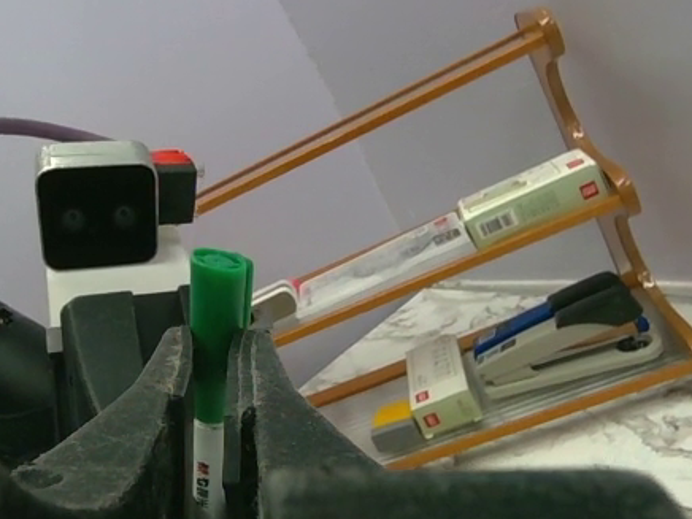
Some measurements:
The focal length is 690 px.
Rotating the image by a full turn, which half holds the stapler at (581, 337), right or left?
right
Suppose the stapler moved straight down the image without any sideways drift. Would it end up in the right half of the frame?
yes
